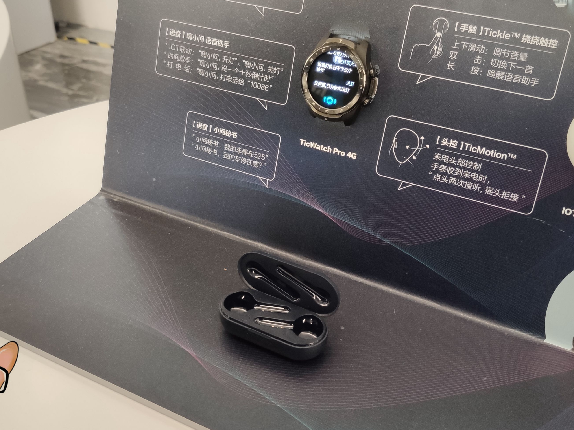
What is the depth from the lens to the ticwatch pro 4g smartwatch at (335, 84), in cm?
42.4
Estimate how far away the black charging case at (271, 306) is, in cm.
39.7
